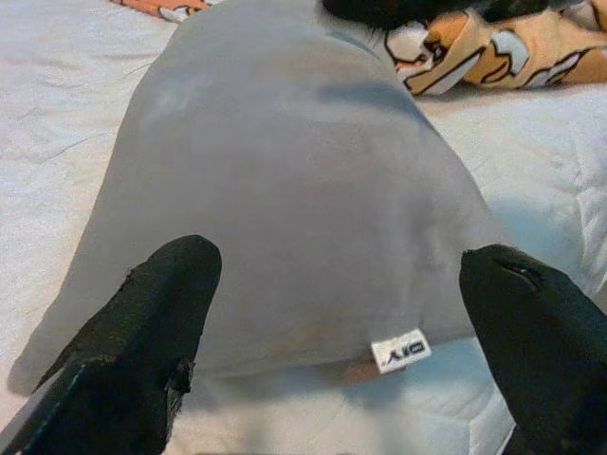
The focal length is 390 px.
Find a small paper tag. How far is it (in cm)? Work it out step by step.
Location: (395, 353)
Opposite edges: (374, 359), (426, 342)
Size in pixels = sqrt((426 - 374)^2 + (359 - 342)^2) = 55 px
True size: about 2.8 cm
Distance = focal length * true size / size in pixels = 390 * 2.8 / 55 = 19.9 cm
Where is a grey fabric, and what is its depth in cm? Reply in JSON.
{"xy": [275, 141], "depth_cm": 20.0}
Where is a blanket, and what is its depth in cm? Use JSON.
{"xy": [551, 47], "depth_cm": 47.3}
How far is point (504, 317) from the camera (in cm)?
8.1
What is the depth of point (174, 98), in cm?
23.3
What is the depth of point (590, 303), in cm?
6.9
